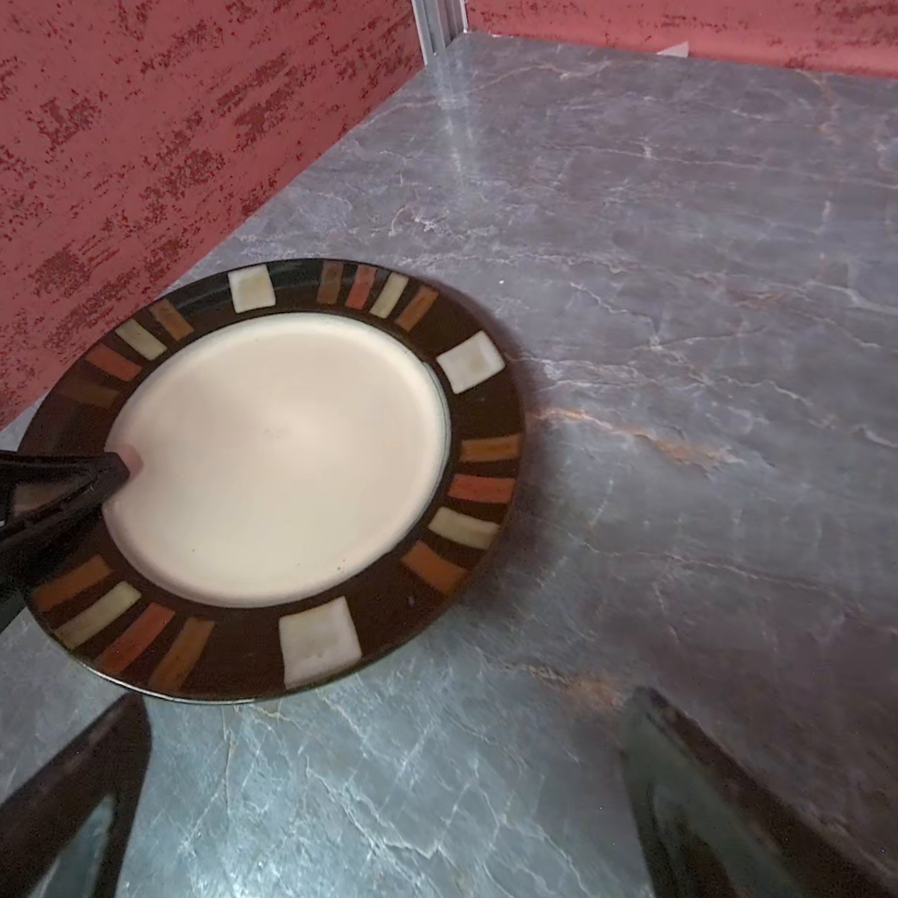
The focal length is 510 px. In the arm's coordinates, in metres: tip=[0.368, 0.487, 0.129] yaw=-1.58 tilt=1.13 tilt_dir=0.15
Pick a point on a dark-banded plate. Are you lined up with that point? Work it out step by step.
Dark-banded plate: at (283, 466)
Going straight down, the gripper lands at: (476, 776)
Offset right in the picture ≈ -0.069 m
Offset up in the picture ≈ 0.114 m
Picture right, in the arm's axes = (cos(yaw), sin(yaw)) = (cos(-1.58), sin(-1.58)) = (-0.009, -1.000)
Picture up, in the arm's axes = (-sin(yaw), cos(yaw)) = (1.000, -0.009)
Move = offset right × picture right + offset up × picture up = -0.069 × (-0.009, -1.000) + 0.114 × (1.000, -0.009) = (0.115, 0.068) m
Goal = tip + move = (0.368, 0.487) + (0.115, 0.068) = (0.483, 0.555) m
Distance to move = √(0.115² + 0.068²) = 0.134 m
Lined up (within 0.02 m)? 0.134 ≥ 0.02, so no
